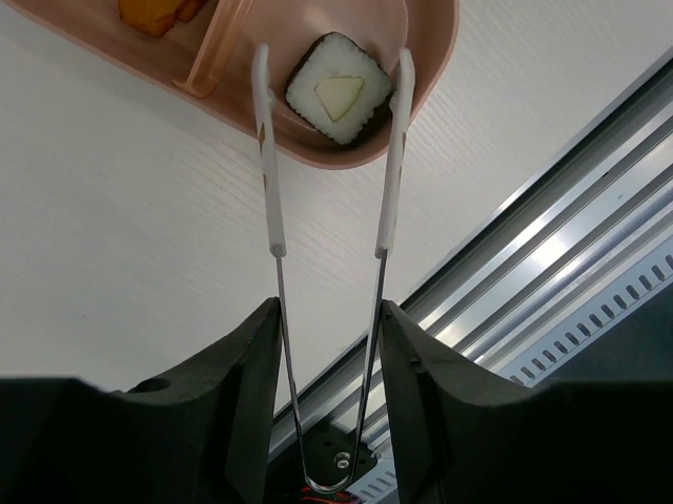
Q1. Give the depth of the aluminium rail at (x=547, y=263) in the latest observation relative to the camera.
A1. 28.3 centimeters

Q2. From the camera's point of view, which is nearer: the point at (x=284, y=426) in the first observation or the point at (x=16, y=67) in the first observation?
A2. the point at (x=16, y=67) in the first observation

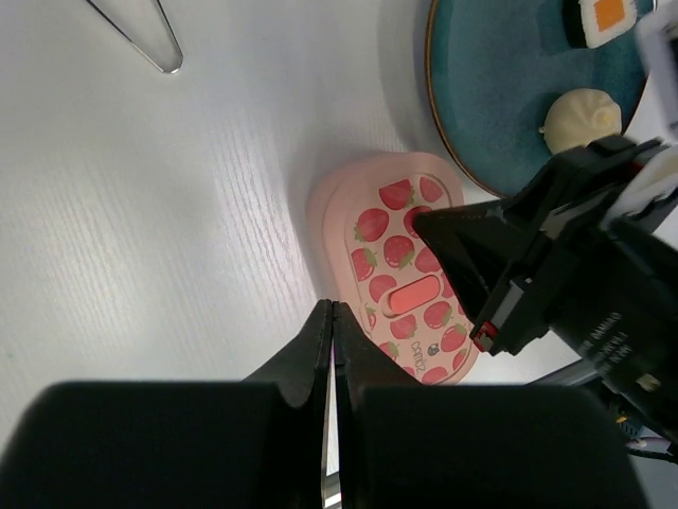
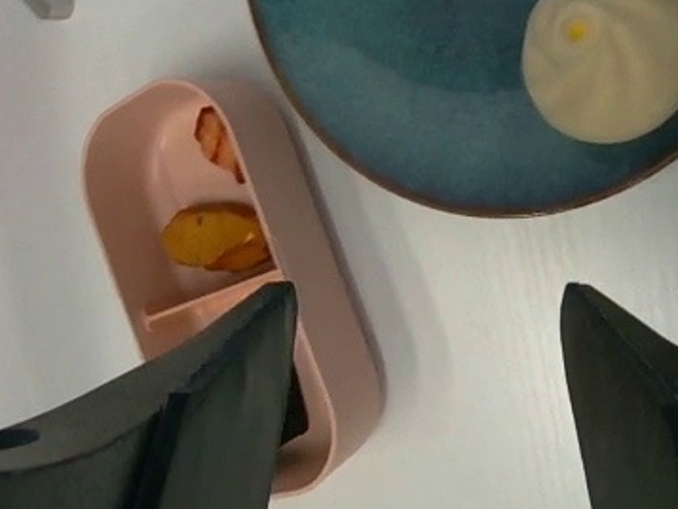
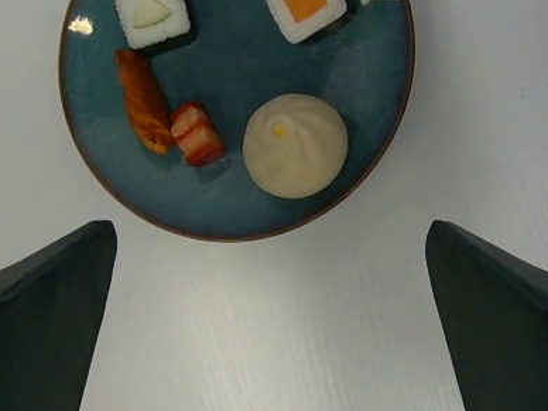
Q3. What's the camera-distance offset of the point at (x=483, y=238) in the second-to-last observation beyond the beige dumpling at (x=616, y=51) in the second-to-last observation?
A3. 9.2 centimeters

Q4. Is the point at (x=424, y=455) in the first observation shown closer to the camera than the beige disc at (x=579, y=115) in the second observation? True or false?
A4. true

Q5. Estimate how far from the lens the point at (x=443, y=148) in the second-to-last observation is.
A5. 27.9 centimeters

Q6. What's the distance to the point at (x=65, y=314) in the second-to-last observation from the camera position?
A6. 46.6 centimeters

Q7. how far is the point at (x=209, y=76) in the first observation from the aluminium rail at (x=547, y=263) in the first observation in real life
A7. 24.2 centimeters

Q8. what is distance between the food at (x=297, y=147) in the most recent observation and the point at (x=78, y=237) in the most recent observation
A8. 17.0 centimeters

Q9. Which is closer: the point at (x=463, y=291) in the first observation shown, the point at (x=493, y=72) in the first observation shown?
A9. the point at (x=493, y=72) in the first observation shown

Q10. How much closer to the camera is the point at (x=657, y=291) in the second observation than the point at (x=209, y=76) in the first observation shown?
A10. 4.3 centimeters

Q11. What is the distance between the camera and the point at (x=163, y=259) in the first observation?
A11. 24.8 centimeters

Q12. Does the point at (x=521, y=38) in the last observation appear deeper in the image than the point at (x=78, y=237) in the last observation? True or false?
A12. true

